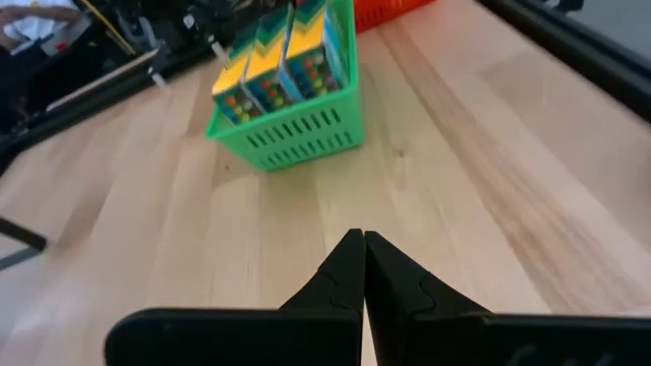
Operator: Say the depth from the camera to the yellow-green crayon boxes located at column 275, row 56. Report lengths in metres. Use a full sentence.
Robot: Along the camera's viewing axis, the yellow-green crayon boxes located at column 275, row 56 is 0.212 metres out.
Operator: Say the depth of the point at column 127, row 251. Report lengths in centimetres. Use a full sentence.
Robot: Seen from the camera, the point at column 127, row 251 lies at a depth of 27.0 centimetres.
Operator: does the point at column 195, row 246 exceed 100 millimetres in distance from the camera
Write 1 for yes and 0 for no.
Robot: 1
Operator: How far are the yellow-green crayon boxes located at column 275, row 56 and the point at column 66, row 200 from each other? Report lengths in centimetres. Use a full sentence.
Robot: The point at column 66, row 200 lies at a distance from the yellow-green crayon boxes located at column 275, row 56 of about 32.4 centimetres.
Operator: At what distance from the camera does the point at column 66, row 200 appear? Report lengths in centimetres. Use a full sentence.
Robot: In camera coordinates, the point at column 66, row 200 has a depth of 37.1 centimetres.
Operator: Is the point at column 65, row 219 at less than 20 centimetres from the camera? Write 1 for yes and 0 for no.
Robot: 0
